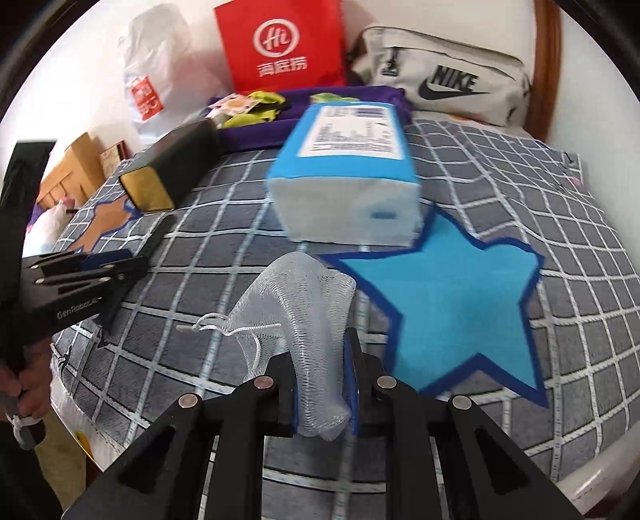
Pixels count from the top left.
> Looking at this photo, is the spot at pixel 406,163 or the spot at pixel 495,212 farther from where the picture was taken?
The spot at pixel 495,212
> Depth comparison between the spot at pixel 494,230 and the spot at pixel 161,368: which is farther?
The spot at pixel 494,230
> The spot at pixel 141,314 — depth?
14.9 centimeters
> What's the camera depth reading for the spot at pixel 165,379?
11.9 centimeters
